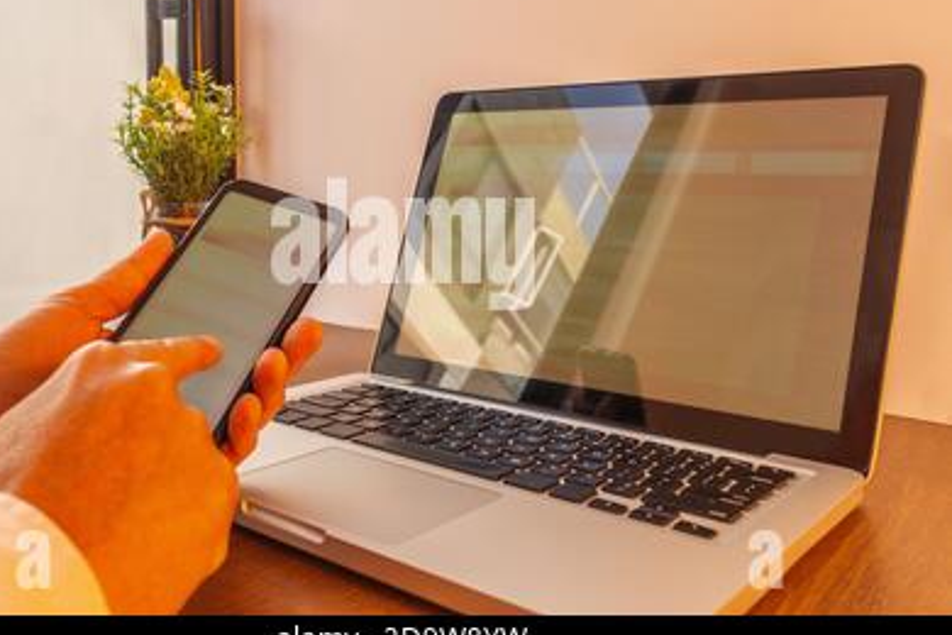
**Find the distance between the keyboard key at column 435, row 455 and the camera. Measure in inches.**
About 22.0 in.

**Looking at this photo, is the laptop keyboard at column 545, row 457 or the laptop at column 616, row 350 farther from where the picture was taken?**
The laptop.

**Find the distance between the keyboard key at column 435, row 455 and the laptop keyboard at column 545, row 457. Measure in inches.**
About 2.2 in.

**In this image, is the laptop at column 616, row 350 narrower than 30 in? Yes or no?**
Yes.

